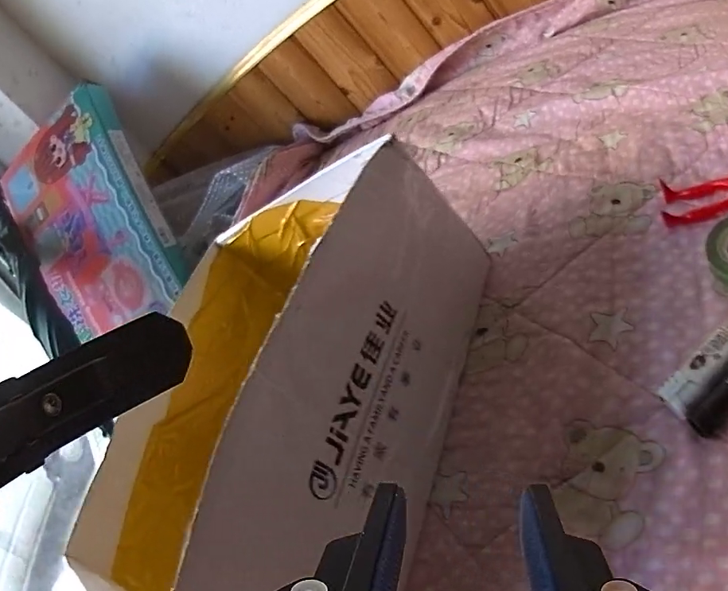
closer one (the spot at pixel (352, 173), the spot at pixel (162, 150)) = spot at pixel (352, 173)
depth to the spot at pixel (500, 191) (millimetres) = 397
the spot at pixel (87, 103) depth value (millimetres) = 739
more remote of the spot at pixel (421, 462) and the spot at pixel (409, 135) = spot at pixel (409, 135)
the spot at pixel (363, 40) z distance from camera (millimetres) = 666
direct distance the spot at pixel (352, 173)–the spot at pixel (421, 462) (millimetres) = 191
